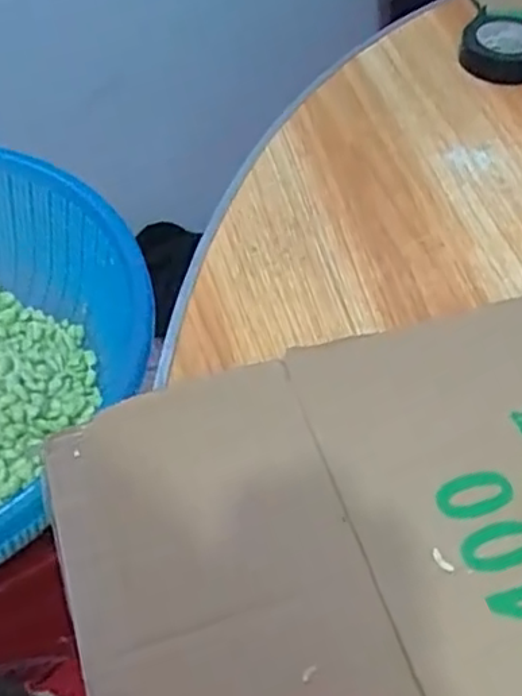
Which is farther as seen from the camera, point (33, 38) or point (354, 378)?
point (33, 38)

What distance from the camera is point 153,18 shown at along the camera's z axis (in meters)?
1.04

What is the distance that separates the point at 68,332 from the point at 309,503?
430mm

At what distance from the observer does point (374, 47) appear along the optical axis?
0.56m

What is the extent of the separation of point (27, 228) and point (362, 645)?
0.51 metres

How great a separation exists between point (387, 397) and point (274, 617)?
0.370ft

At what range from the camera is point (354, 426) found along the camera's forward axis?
1.150 ft

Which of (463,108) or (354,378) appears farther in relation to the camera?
(463,108)

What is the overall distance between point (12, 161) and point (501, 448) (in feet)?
1.61

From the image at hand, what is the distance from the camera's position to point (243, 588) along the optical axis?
30.7 cm

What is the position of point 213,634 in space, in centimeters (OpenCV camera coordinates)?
(-1.8, 11.0, 29.8)

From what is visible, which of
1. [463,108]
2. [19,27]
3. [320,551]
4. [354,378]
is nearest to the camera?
[320,551]

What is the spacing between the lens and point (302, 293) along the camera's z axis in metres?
0.41

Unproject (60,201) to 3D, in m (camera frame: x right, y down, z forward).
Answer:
(-0.169, -0.123, 0.637)

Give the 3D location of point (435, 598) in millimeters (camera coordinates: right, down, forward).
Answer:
(70, 100, 309)

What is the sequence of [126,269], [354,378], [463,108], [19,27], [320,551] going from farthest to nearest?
[19,27]
[126,269]
[463,108]
[354,378]
[320,551]

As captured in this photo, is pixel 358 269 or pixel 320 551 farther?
pixel 358 269

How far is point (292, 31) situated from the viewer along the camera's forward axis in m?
1.18

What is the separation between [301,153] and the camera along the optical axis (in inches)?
19.11

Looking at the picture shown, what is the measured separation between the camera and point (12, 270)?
2.361ft

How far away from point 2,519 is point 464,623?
280 mm

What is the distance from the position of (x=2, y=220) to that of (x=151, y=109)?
62.8 centimetres

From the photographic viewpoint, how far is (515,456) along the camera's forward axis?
342mm
